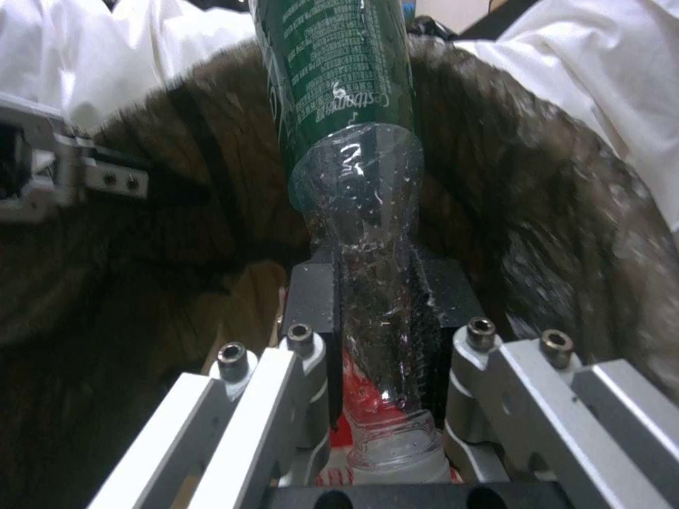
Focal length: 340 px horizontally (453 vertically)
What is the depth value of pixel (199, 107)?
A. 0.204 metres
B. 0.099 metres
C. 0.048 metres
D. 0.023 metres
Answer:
A
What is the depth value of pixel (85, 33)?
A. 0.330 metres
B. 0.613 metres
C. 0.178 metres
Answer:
A
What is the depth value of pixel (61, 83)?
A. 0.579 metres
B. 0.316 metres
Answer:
B
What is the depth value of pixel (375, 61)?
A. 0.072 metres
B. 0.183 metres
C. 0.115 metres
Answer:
C
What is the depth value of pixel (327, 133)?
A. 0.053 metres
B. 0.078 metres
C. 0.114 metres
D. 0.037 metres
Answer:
C
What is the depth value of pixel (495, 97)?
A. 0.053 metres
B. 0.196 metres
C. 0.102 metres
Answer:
B
